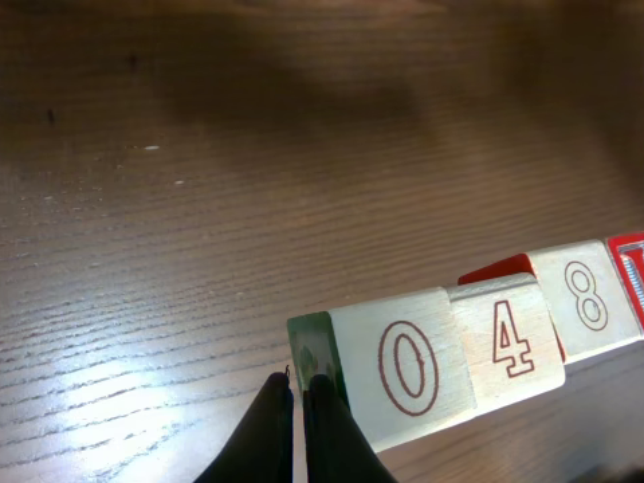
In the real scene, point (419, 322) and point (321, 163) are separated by 131 mm, point to point.
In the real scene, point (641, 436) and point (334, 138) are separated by 397 mm, point to point.
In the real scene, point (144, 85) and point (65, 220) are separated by 63 mm, point to point.
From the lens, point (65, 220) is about 168 mm away.
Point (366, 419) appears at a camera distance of 87 mm.
